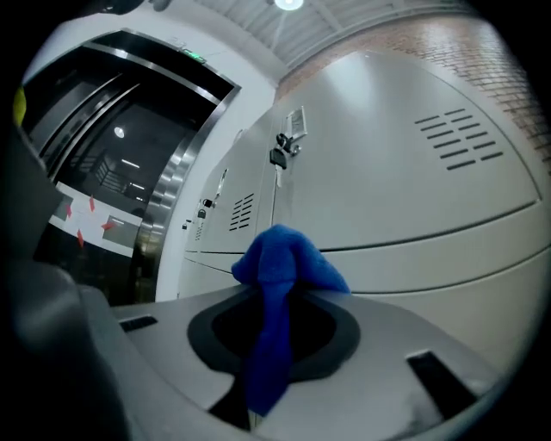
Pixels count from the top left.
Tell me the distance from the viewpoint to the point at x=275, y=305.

roughly 8.5 cm

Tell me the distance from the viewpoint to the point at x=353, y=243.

roughly 8.8 cm

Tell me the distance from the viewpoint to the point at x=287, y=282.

roughly 8.6 cm

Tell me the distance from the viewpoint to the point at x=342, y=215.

roughly 10.1 cm

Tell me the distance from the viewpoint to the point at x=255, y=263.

roughly 9.7 cm

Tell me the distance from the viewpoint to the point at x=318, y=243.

roughly 10.9 cm

